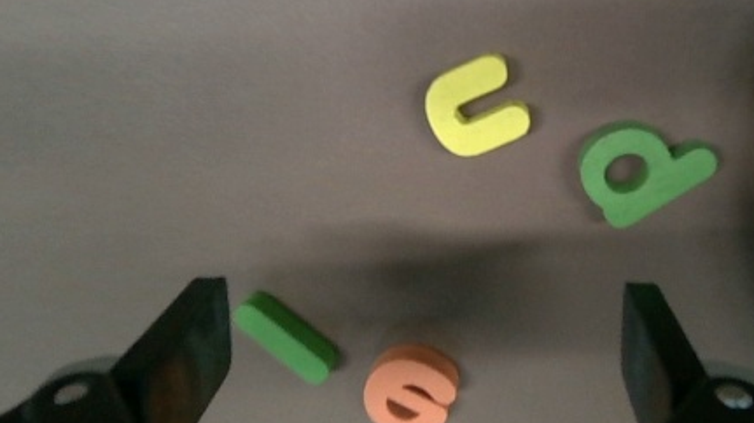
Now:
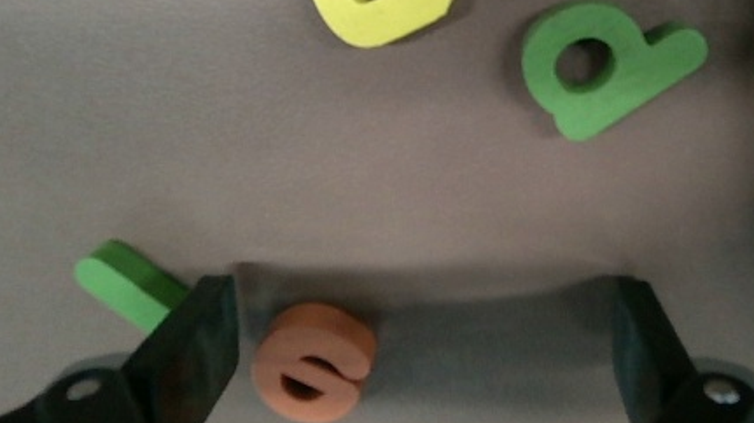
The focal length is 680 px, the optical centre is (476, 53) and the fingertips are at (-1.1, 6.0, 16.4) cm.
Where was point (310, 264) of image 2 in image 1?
[411, 312]
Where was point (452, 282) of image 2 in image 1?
[520, 329]
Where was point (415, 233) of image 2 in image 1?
[493, 291]
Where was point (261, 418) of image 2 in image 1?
out of view
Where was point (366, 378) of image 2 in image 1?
[453, 402]
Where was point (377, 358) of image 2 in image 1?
[460, 387]
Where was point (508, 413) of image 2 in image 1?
out of view
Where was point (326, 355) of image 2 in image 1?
[421, 384]
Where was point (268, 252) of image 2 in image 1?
[379, 302]
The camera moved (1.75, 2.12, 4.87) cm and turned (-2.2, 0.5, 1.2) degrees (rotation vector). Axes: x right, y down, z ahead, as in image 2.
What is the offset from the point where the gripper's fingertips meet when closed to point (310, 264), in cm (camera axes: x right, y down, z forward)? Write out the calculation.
Same point in image 1: (411, 312)
Lens distortion: small
Corrected for the turn = (411, 312) rotated by (2.2, -0.5, -1.2) degrees = (411, 284)
Shift in x = 411 - 310 = 101 px
Pixels from centre = 411 - 476 = -65 px
Depth = (focal length * move right - pixels from centre * move ahead) / shift = (680 * 1.75 - (-65) * 4.87) / 101 = (1190 - (-316.55)) / 101 = 1506.55 / 101 = 14.9 cm
Right of the camera = (x - centre x) * depth / focal length = (310 - 476) * 14.9 / 680 = -3.6 cm
Down from the camera = (y - centre y) * depth / focal length = (264 - 53) * 14.9 / 680 = 4.6 cm
From the fingertips = (right, down, depth) - fingertips = (-3.6, 4.6, 14.9) - (-1.1, 6.0, 16.4) = (-2.5, -1.4, -1.5) cm
Would the fingertips close on that exact spot? maybe
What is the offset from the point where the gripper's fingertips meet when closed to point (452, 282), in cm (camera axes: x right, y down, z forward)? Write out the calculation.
Same point in image 1: (520, 329)
Lens distortion: small
Corrected for the turn = (520, 329) rotated by (2.2, -0.5, -1.2) degrees = (519, 298)
Shift in x = 519 - 452 = 67 px
Pixels from centre = 519 - 476 = 43 px
Depth = (focal length * move right - pixels from centre * move ahead) / shift = (680 * 1.75 - 43 * 4.87) / 67 = (1190 - 209.41) / 67 = 980.59 / 67 = 14.6 cm
Right of the camera = (x - centre x) * depth / focal length = (452 - 476) * 14.6 / 680 = -0.5 cm
Down from the camera = (y - centre y) * depth / focal length = (282 - 53) * 14.6 / 680 = 4.9 cm
From the fingertips = (right, down, depth) - fingertips = (-0.5, 4.9, 14.6) - (-1.1, 6.0, 16.4) = (0.6, -1.1, -1.8) cm
Would the fingertips close on that exact spot? maybe
